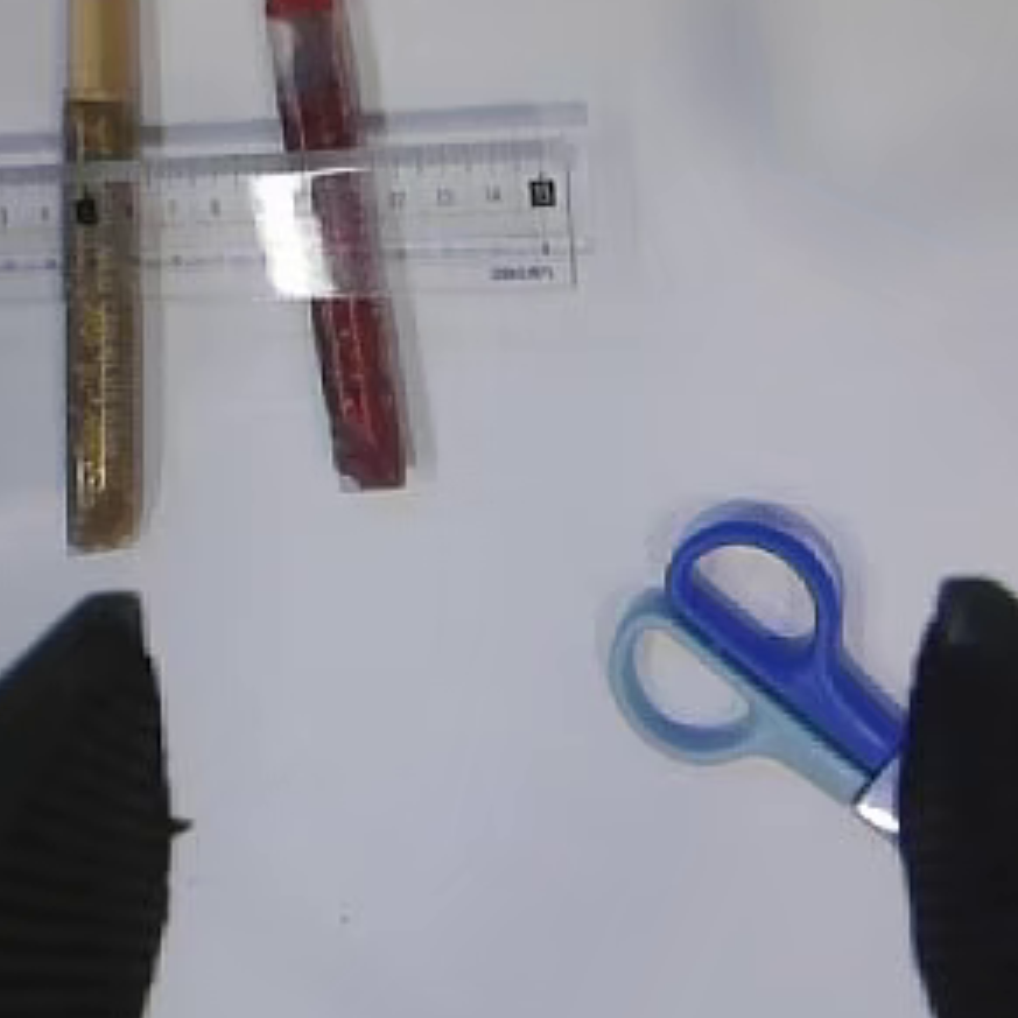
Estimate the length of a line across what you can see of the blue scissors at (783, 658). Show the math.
True size ≈ 4.6 cm
Opposite edges: (747, 758), (827, 542)
Size in pixels = sqrt((827 - 747)^2 + (758 - 542)^2) = 230 px
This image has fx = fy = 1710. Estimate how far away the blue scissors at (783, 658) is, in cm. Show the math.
Distance from the camera = focal length * true size / size in pixels = 1710 * 4.6 / 230 = 34.2 cm
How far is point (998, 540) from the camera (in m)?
0.320
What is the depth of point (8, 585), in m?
0.395
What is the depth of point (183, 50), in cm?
36.2
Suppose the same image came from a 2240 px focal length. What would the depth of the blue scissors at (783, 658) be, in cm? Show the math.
Distance from the camera = focal length * true size / size in pixels = 2240 * 4.6 / 230 = 44.8 cm
